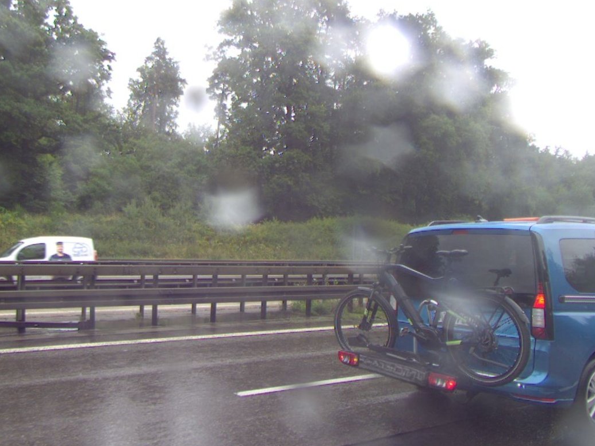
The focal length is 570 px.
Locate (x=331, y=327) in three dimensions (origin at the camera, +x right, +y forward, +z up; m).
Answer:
(0.32, 5.58, -0.97)

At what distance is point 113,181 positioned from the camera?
49.2 m

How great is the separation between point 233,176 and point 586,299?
55.7 meters

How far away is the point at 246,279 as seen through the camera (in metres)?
14.2

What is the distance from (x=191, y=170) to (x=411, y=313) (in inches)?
1999

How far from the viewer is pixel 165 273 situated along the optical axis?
511 inches

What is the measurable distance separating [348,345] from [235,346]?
22.8 feet

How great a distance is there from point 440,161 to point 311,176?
1886cm

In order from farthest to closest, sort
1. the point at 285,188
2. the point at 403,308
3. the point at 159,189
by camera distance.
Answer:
the point at 285,188
the point at 159,189
the point at 403,308

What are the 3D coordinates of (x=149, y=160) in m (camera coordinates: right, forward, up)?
(-14.47, 54.23, 5.95)

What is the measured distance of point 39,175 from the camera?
42916 millimetres

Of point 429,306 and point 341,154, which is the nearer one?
point 429,306

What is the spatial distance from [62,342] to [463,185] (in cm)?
6528

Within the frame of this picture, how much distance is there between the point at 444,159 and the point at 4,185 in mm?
53198

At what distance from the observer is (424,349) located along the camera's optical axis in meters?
4.74

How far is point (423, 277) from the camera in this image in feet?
15.4

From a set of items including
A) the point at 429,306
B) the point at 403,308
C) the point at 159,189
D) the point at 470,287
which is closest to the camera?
the point at 470,287

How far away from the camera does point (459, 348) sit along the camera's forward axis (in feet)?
14.8

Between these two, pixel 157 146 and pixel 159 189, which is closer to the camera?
pixel 159 189

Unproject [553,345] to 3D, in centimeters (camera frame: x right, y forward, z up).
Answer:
(182, 440, -86)

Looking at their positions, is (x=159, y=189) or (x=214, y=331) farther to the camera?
(x=159, y=189)

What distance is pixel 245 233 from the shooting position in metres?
44.7

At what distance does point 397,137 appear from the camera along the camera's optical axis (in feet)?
207
